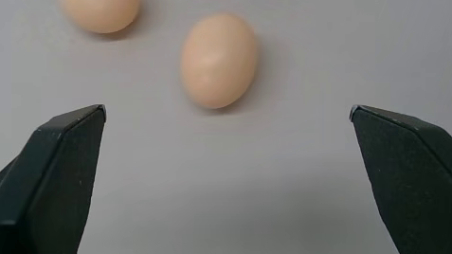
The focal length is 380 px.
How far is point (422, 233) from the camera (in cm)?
7.2
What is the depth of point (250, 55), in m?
0.174
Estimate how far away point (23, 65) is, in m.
0.223
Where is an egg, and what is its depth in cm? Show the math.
Position in the image: (219, 57)
Endpoints: (219, 13), (219, 107)
Size in pixels = 107 - 13 = 94 px
Physical size: about 4.5 cm
Distance from the camera = focal length * physical size / size in pixels = 380 * 4.5 / 94 = 18.2 cm
